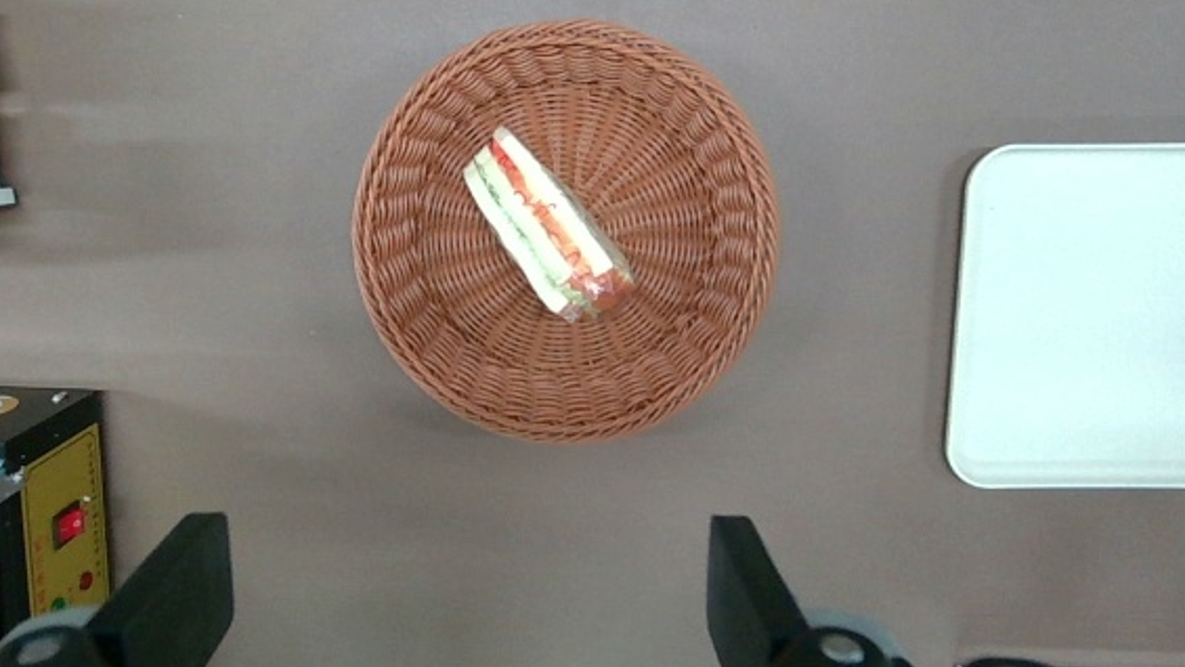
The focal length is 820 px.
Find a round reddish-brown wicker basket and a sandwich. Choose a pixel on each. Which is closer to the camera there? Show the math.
Round reddish-brown wicker basket: pixel (418, 214), depth ≈ 59.9 cm
Sandwich: pixel (550, 227), depth ≈ 51.0 cm
Compare the depths: 51.0 < 59.9
Closer to the camera: sandwich
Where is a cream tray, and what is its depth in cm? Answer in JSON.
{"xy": [1089, 319], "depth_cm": 61.1}
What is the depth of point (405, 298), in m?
0.59
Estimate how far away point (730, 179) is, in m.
0.56
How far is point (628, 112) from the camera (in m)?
0.58
